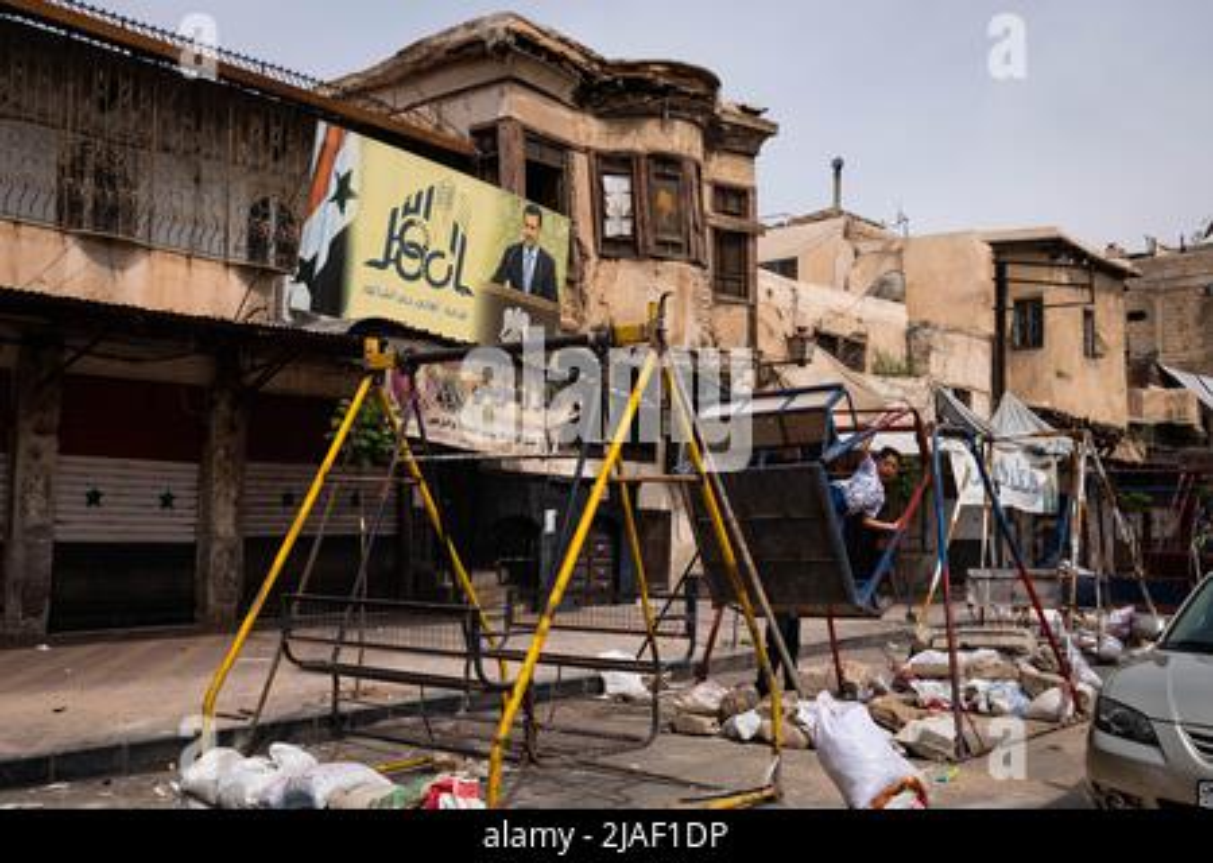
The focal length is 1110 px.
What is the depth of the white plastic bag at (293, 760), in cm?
614.5
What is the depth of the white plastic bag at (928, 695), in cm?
934.4
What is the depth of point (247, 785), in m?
5.805
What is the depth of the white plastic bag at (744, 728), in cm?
809.4
